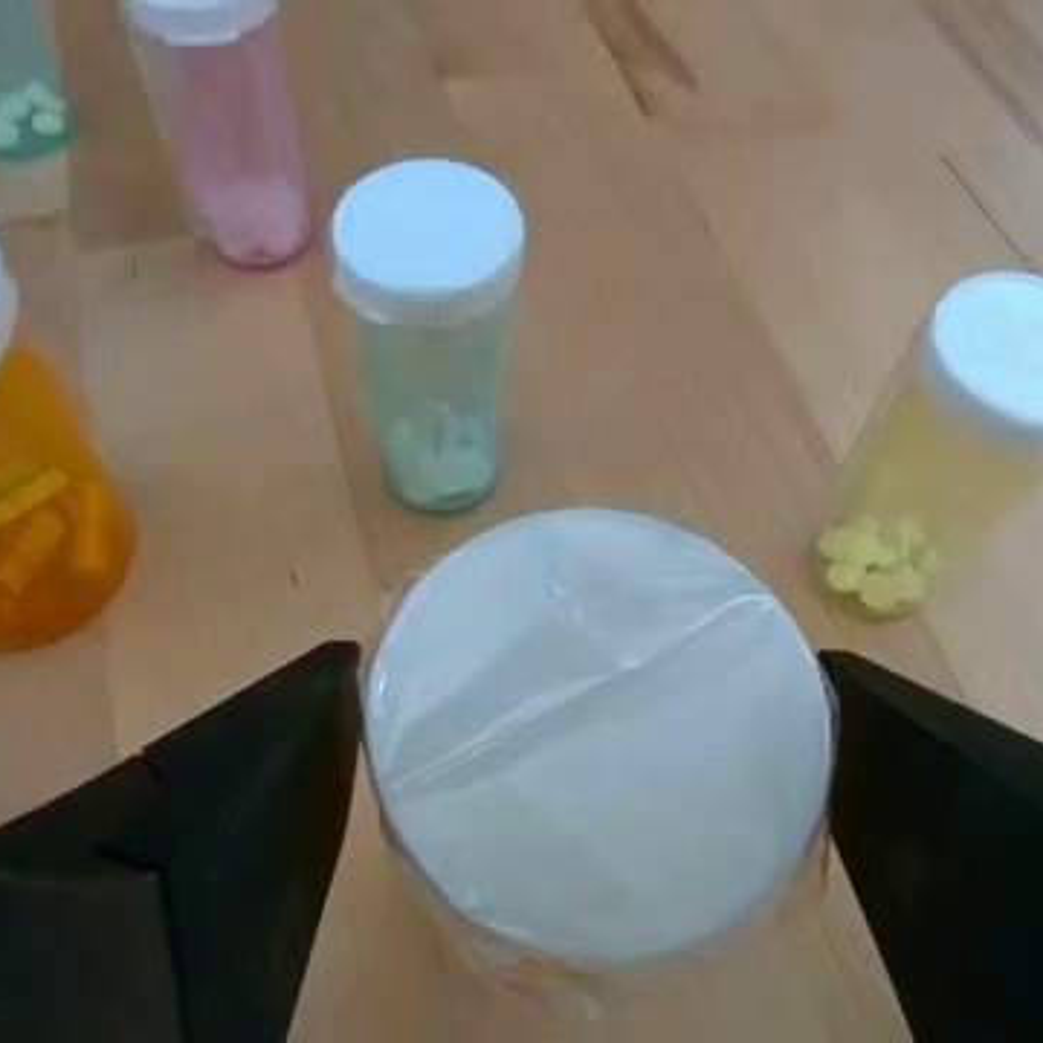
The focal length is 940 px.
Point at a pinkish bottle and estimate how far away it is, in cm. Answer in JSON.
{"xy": [210, 42], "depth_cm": 16.1}
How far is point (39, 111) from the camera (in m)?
0.22
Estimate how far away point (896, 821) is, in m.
0.08
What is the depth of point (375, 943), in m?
0.14
